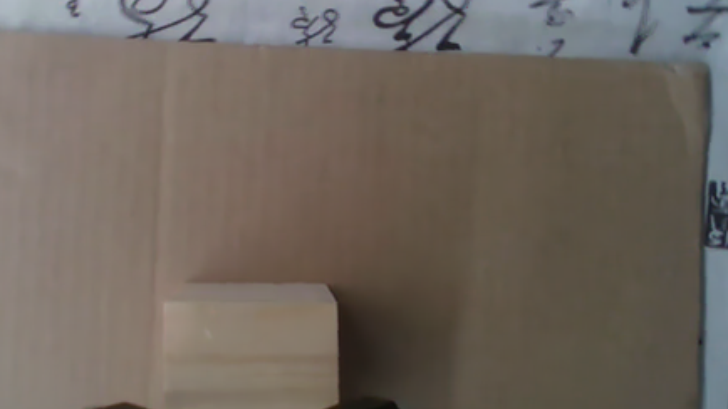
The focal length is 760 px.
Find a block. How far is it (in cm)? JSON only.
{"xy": [250, 334], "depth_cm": 25.8}
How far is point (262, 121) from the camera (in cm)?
32.0
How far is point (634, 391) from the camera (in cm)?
31.4
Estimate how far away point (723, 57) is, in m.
0.32
